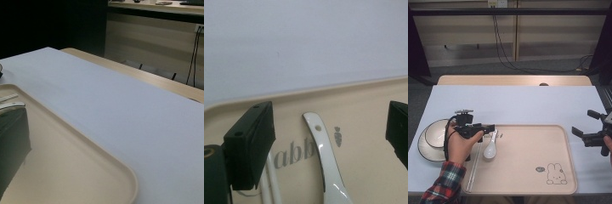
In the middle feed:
What is the depth separation between the chopsticks at [272, 180] and the spot at pixel [365, 144], the farther of the two? Give it in cm. No need to be exact.
5 cm.
The spoon handle at [322, 149] vs the spot at pixel [297, 45], which is nearer the lens?
The spoon handle at [322, 149].
Tell me if the spot at pixel [320, 87] is farther away than the spot at pixel [351, 55].
No.
How far is the spot at pixel [320, 87] to the spoon handle at [322, 149]? Give it in cm. No need to be exact.
7 cm.
Distance, the spot at pixel [382, 41] to the chopsticks at [272, 180]? Give it in cm. No need to be exact.
28 cm.
